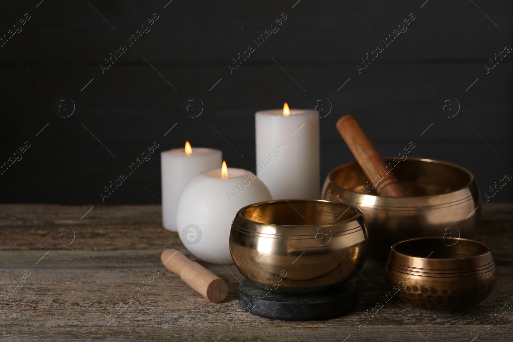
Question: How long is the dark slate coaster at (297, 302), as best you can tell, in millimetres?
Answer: 101 mm

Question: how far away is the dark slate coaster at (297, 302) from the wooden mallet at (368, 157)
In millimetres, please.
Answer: 221 mm

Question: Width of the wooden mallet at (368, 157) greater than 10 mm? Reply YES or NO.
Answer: YES

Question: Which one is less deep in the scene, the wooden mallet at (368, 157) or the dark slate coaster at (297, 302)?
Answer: the dark slate coaster

